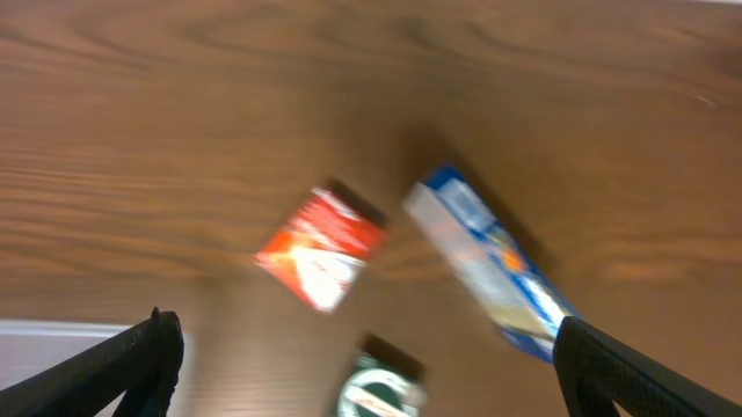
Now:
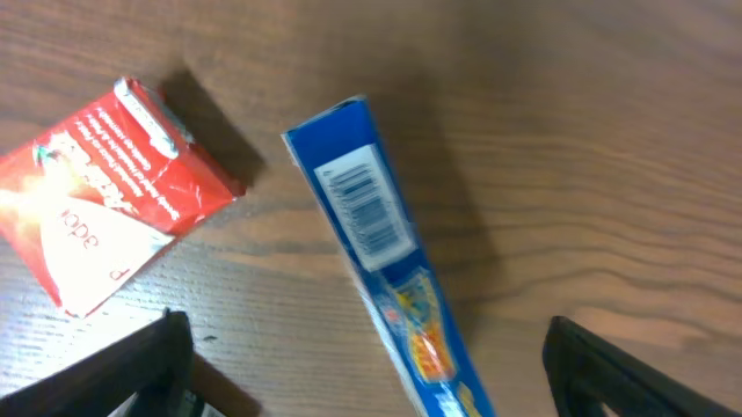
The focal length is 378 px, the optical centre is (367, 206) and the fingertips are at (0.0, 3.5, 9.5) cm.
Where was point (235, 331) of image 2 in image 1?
[395, 315]
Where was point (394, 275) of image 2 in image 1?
[485, 229]
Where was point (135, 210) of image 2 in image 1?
[345, 250]
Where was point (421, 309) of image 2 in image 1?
[504, 242]
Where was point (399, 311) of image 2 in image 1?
[493, 244]
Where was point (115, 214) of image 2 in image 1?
[335, 254]
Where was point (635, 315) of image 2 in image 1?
[645, 262]
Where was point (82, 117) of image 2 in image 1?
[304, 209]
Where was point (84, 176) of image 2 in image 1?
[316, 238]
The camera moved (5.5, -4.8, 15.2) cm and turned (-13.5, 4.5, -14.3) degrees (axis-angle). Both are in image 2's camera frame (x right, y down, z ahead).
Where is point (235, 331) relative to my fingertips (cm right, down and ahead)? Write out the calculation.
In image 1: (395, 315)
Lens distortion: small
Corrected for the turn = (395, 315) rotated by (13.5, -4.5, 14.3) degrees = (349, 224)
Parallax in x = 349 - 235 = 114 px
Pixels from centre = 349 - 367 = -18 px
Depth = (focal length × move right - pixels from centre × move ahead) / parallax = (378 × 5.5 - (-18) × 15.2) / 114 = (2079 - (-273.6)) / 114 = 2352.6 / 114 = 20.6 cm
Right of the camera = (x - centre x) × depth / focal length = (235 - 367) × 20.6 / 378 = -7.2 cm
Down from the camera = (y - centre y) × depth / focal length = (331 - 206) × 20.6 / 378 = 6.8 cm
Offset = (right, down, depth) - fingertips = (-7.2, 6.8, 20.6) - (0.0, 3.5, 9.5) = (-7.2, 3.3, 11.1) cm
Between the fingers? no
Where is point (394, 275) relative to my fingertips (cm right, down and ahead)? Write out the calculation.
In image 1: (485, 229)
Lens distortion: small
Corrected for the turn = (485, 229) rotated by (13.5, -4.5, 14.3) degrees = (456, 165)
Parallax in y = 165 - 275 = -110 px
Pixels from centre = 165 - 206 = -41 px
Depth = (focal length × move down - pixels from centre × move ahead) / parallax = (378 × (-4.8) - (-41) × 15.2) / (-110) = (-1814.4 - (-623.2)) / (-110) = -1191.2 / (-110) = 10.8 cm
Right of the camera = (x - centre x) × depth / focal length = (394 - 367) × 10.8 / 378 = 0.8 cm
Down from the camera = (y - centre y) × depth / focal length = (275 - 206) × 10.8 / 378 = 2.0 cm
Offset = (right, down, depth) - fingertips = (0.8, 2.0, 10.8) - (0.0, 3.5, 9.5) = (0.8, -1.5, 1.3) cm
Between the fingers? no
